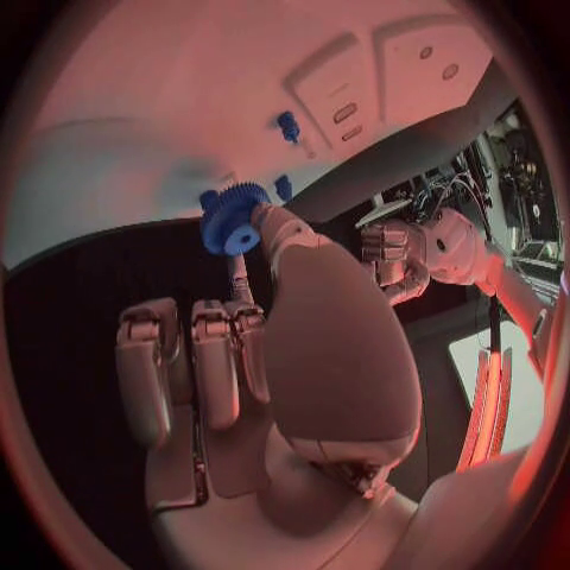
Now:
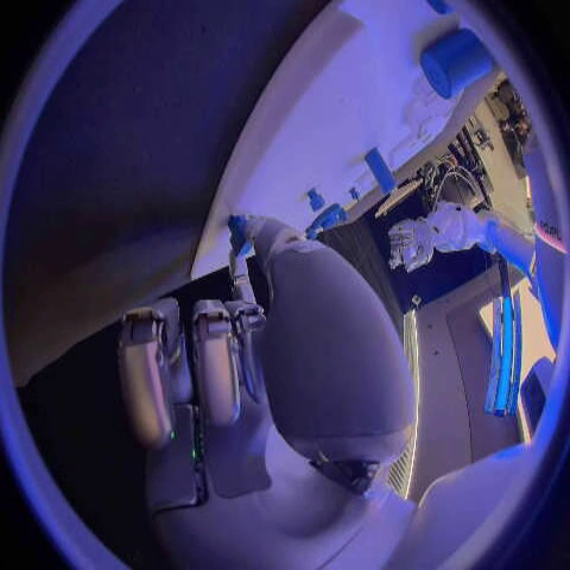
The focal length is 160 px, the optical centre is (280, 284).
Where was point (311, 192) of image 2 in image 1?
moved
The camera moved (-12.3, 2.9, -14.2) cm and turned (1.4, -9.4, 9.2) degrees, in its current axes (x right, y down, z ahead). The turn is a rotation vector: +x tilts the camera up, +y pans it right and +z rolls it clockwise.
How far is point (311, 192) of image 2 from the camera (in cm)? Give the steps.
Same point in image 1: it moved, so can't triangulate
Estimated depth ≈ 13.2 cm
